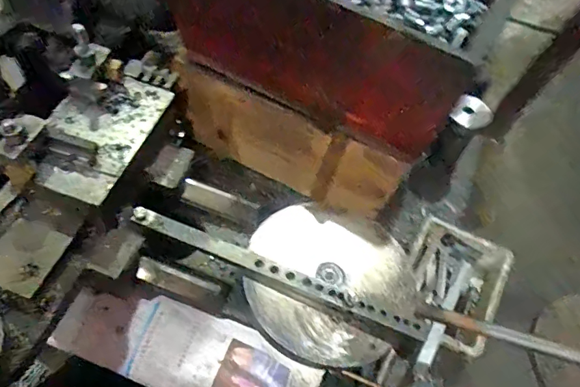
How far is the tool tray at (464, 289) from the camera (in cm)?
62.4
